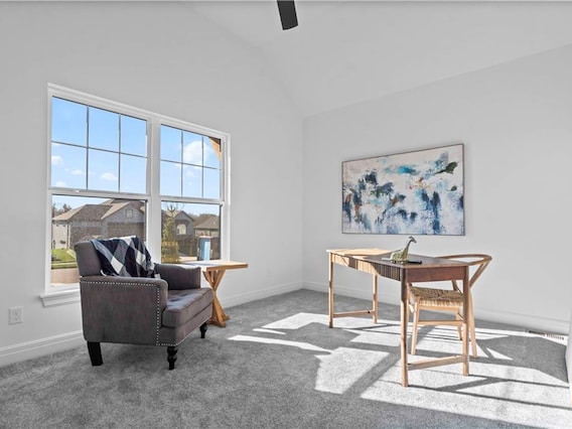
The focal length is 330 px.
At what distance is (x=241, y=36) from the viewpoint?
14.0ft

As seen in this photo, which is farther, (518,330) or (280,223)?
(280,223)

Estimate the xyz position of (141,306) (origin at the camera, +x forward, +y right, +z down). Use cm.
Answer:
(231, -100, 64)

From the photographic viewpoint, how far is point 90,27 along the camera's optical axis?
292 centimetres

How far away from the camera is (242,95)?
170 inches

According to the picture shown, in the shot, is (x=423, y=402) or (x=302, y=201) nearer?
(x=423, y=402)

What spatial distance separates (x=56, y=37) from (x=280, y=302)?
3484mm

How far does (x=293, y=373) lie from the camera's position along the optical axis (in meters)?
2.30

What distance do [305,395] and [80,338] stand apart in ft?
6.72

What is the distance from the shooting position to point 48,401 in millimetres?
1944

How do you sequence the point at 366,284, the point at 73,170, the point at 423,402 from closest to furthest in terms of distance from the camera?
the point at 423,402 < the point at 73,170 < the point at 366,284

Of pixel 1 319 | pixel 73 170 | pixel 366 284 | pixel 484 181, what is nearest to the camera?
pixel 1 319

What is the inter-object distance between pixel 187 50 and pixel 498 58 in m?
3.35

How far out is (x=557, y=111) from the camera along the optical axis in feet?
10.3

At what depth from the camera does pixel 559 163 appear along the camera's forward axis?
3123 mm

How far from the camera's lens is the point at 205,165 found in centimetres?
399

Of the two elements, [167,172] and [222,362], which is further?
[167,172]

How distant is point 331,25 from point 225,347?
3706 mm

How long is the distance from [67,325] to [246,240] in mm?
2099

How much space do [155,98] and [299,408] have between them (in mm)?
3102

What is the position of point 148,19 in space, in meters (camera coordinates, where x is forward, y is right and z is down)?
(3.34, -1.38, -1.95)

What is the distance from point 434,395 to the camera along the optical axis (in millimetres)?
1997

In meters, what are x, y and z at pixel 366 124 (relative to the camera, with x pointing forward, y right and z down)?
(4.52, 1.09, -1.23)
